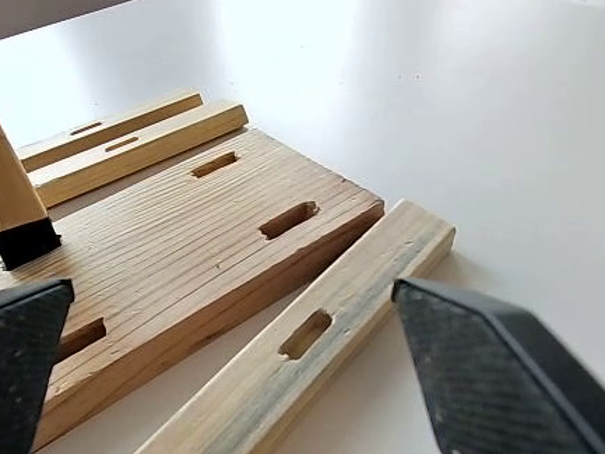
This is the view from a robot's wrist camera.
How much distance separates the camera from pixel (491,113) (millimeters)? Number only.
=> 365
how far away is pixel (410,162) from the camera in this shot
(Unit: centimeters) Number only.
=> 32.4
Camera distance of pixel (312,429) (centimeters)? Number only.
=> 17.4
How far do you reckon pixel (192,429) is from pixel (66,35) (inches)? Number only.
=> 29.5
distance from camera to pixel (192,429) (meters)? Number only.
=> 0.157
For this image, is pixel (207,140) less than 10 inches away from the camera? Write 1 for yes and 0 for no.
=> 0
